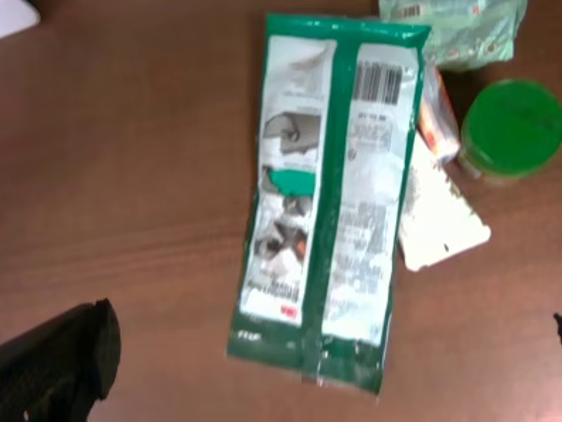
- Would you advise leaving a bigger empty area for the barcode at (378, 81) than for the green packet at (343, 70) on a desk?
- No
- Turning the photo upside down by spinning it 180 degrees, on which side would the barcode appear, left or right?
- Left
